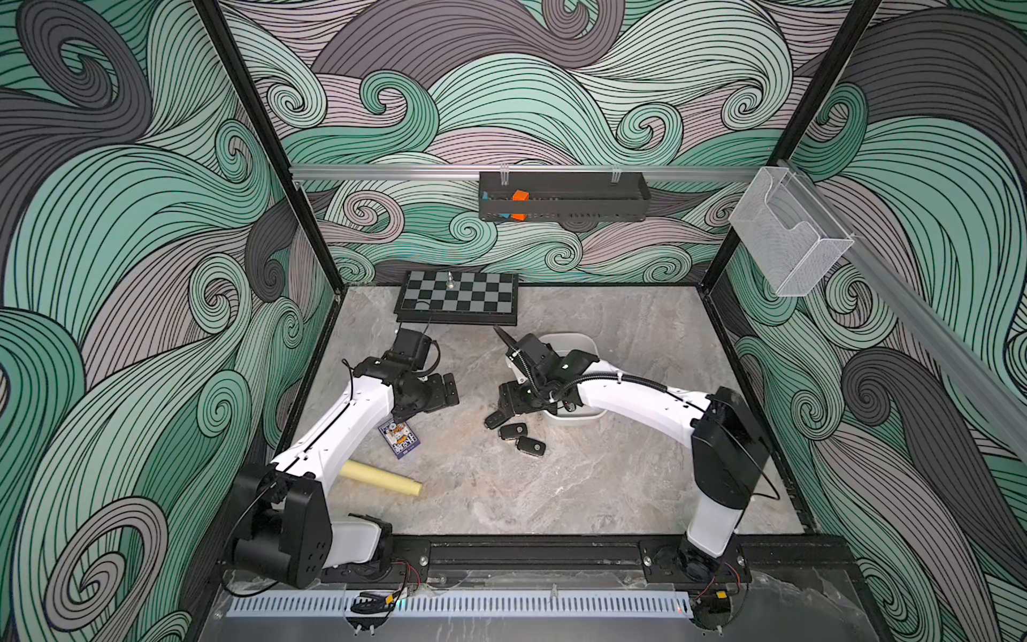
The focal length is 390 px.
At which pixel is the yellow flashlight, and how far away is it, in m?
(361, 473), 0.841 m
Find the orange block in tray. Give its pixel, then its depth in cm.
(518, 195), 88.9 cm
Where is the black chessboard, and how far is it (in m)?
(480, 298), 1.153 m
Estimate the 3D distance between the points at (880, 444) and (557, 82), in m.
0.938
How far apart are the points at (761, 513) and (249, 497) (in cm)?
92.6
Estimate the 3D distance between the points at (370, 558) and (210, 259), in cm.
61.7
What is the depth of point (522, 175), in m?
0.951
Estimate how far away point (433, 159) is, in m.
0.955
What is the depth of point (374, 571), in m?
0.676
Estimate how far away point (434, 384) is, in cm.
77.2
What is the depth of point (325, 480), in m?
0.446
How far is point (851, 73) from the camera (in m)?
0.767
